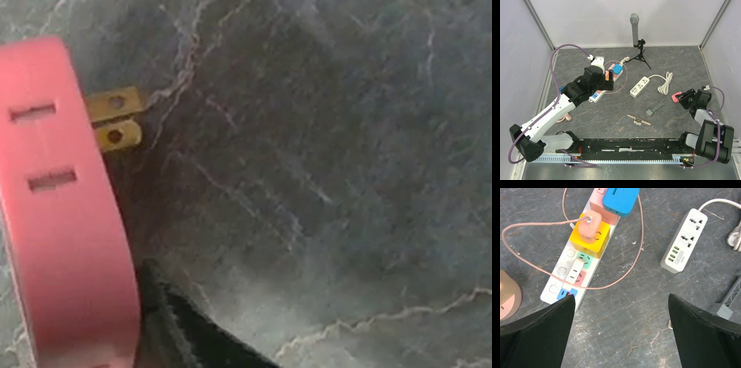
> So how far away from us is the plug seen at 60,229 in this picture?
114mm.
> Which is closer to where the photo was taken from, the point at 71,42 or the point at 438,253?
The point at 438,253.
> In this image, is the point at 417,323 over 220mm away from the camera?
No.
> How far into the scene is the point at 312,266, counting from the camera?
151mm.
